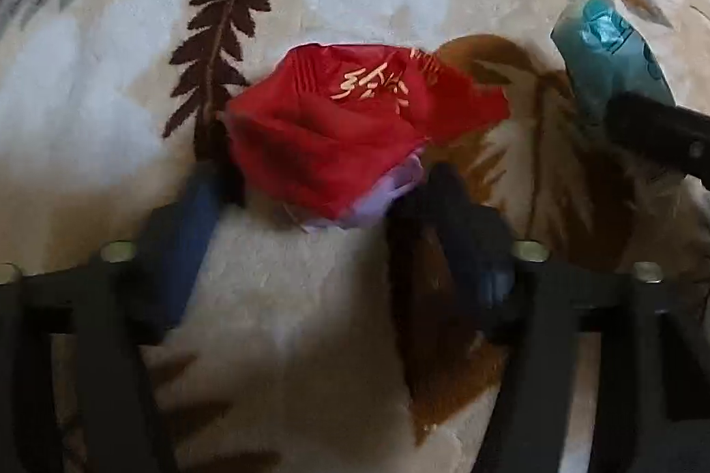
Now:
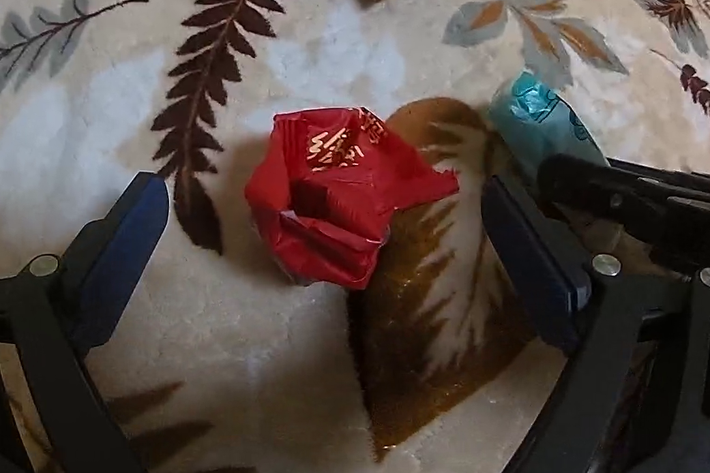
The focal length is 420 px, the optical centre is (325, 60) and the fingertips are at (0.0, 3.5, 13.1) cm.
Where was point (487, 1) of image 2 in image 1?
out of view
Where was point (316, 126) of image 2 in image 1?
[351, 62]
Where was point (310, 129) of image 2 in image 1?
[344, 65]
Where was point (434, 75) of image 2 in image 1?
[479, 11]
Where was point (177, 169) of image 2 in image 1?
[198, 107]
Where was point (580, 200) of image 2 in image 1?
[646, 147]
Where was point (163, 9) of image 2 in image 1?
out of view
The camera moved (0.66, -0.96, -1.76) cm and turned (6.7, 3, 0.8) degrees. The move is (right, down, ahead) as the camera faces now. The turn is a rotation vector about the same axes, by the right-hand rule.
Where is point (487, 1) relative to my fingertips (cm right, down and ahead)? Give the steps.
Same point in image 1: out of view, so can't triangulate
Depth ≈ 28.1 cm
Right of the camera ≈ 11.5 cm
Down from the camera ≈ -4.3 cm
From the fingertips = (right, down, depth) − fingertips = (11.5, -4.3, 28.1) − (0.0, 3.5, 13.1) = (11.5, -7.8, 15.0) cm
Between the fingers? no
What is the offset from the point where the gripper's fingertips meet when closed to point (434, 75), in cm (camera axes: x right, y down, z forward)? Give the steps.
Same point in image 1: (479, 11)
Lens distortion: too large to triangulate
Depth ≈ 21.7 cm
Right of the camera ≈ 5.8 cm
Down from the camera ≈ 0.8 cm
From the fingertips = (right, down, depth) − fingertips = (5.8, 0.8, 21.7) − (0.0, 3.5, 13.1) = (5.8, -2.7, 8.6) cm
Between the fingers? no
